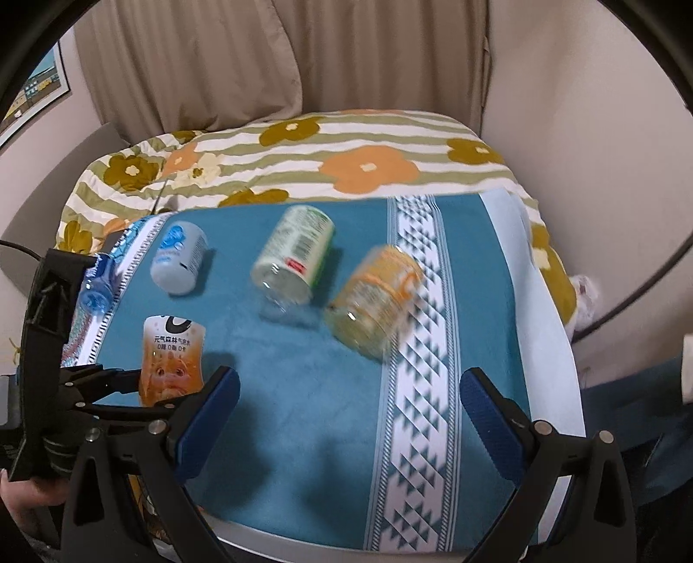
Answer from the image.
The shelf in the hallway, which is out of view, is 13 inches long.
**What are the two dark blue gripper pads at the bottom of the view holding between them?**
Nothing; they are open.

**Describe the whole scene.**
Several bottles and cans stand on a table with a blue cloth that has a white patterned band. Behind the table is a flowered, striped cover, with brownish curtains at the back. Black gripper parts with dark blue pads reach in from the bottom of the view.

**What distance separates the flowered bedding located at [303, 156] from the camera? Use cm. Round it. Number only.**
77

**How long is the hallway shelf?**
The hallway shelf is 13 inches long.

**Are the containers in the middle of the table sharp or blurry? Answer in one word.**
Blurry

